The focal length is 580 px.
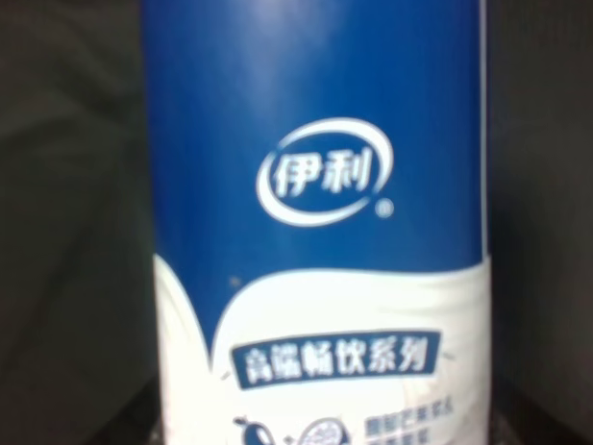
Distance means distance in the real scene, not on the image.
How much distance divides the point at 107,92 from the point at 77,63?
0.051 feet

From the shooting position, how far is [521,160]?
0.233 m

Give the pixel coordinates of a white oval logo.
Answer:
[326, 173]

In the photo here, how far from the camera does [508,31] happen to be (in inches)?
9.17

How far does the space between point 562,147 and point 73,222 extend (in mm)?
195

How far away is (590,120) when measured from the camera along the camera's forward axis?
0.234 m

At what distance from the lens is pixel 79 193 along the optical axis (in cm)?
22.5

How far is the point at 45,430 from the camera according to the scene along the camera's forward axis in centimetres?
22.6

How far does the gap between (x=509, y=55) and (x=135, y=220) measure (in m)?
0.161

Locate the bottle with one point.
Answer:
[317,231]

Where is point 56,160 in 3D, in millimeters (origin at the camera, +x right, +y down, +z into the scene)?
(-93, -24, 225)

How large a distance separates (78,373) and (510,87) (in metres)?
0.204

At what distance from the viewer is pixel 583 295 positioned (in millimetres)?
234

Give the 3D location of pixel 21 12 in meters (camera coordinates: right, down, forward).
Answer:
(-0.106, -0.081, 0.224)

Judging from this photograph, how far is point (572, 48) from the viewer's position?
23.4 centimetres

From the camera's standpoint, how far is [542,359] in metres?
0.233
